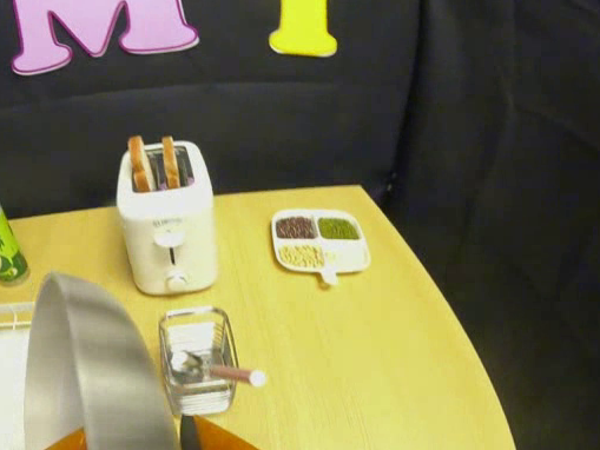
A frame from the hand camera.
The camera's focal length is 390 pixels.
proximity winner the wooden table at (381, 384) vs pixel (322, 6) = The wooden table at (381, 384).
divided white dish visible = True.
